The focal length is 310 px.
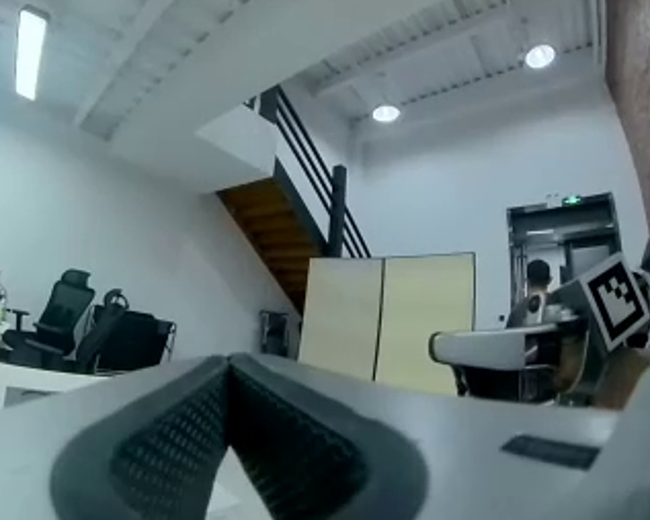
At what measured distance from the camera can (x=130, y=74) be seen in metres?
2.44

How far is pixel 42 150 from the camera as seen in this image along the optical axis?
267.8 centimetres

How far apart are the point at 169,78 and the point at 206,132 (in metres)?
0.71

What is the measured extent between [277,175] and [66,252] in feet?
10.27

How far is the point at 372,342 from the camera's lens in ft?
13.11

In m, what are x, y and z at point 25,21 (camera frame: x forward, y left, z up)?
(1.048, 1.983, 1.617)

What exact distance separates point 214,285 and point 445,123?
7.07 m

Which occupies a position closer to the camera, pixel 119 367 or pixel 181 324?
pixel 119 367

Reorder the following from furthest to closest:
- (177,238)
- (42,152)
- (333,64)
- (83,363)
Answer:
(333,64) > (177,238) > (42,152) > (83,363)

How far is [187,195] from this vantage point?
4763 mm

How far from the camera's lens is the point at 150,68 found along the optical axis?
7.811 feet

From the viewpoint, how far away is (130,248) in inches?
153.60

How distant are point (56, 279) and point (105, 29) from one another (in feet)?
10.19

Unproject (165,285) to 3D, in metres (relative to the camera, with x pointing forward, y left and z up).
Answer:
(4.426, 2.449, -0.479)

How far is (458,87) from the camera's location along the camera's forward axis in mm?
7575

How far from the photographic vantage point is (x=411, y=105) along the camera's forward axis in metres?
8.35

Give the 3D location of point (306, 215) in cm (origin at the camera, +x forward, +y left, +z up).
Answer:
(477.0, 27.0, 67.3)

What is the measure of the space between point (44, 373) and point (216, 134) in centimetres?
288.9

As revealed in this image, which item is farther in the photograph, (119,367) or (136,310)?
(136,310)

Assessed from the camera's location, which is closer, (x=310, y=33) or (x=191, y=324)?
(x=310, y=33)

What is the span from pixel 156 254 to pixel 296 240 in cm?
246.1

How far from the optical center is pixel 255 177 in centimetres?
392.8

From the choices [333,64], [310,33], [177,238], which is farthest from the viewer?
[333,64]
